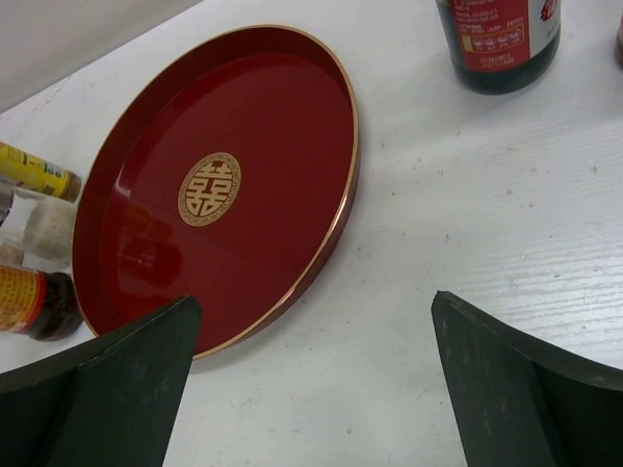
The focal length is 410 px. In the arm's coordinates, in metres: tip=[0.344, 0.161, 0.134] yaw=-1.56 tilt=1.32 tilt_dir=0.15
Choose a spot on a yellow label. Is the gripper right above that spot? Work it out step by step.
Yellow label: pixel (18, 287)
Going straight down, the gripper lands at: (408, 349)
Offset right in the image ≈ -0.310 m
Offset up in the image ≈ 0.067 m
Image right, in the arm's axes = (cos(yaw), sin(yaw)) = (cos(-1.56), sin(-1.56)) = (0.011, -1.000)
Image up, in the arm's axes = (-sin(yaw), cos(yaw)) = (1.000, 0.011)
Move = offset right × image right + offset up × image up = -0.310 × (0.011, -1.000) + 0.067 × (1.000, 0.011) = (0.064, 0.311) m
New position = tip + move = (0.344, 0.161) + (0.064, 0.311) = (0.408, 0.472) m
Length of the move = √(0.064² + 0.311²) = 0.318 m
Lined up (within 0.02 m)? 0.318 ≥ 0.02, so no
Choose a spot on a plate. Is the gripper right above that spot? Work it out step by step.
Plate: pixel (221, 186)
Going straight down, the gripper lands at: (408, 349)
Offset right in the image ≈ -0.148 m
Offset up in the image ≈ 0.149 m
Image right, in the arm's axes = (cos(yaw), sin(yaw)) = (cos(-1.56), sin(-1.56)) = (0.011, -1.000)
Image up, in the arm's axes = (-sin(yaw), cos(yaw)) = (1.000, 0.011)
Move = offset right × image right + offset up × image up = -0.148 × (0.011, -1.000) + 0.149 × (1.000, 0.011) = (0.147, 0.150) m
New position = tip + move = (0.344, 0.161) + (0.147, 0.150) = (0.491, 0.311) m
Length of the move = √(0.147² + 0.150²) = 0.210 m
Lined up (within 0.02 m)? 0.210 ≥ 0.02, so no
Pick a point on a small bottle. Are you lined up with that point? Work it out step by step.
Small bottle: pixel (503, 39)
Going straight down, the gripper lands at: (408, 349)
Offset right in the image ≈ 0.085 m
Offset up in the image ≈ 0.152 m
Image right, in the arm's axes = (cos(yaw), sin(yaw)) = (cos(-1.56), sin(-1.56)) = (0.011, -1.000)
Image up, in the arm's axes = (-sin(yaw), cos(yaw)) = (1.000, 0.011)
Move = offset right × image right + offset up × image up = 0.085 × (0.011, -1.000) + 0.152 × (1.000, 0.011) = (0.153, -0.083) m
New position = tip + move = (0.344, 0.161) + (0.153, -0.083) = (0.497, 0.078) m
Length of the move = √(0.153² + (-0.083)²) = 0.174 m
Lined up (within 0.02 m)? 0.174 ≥ 0.02, so no
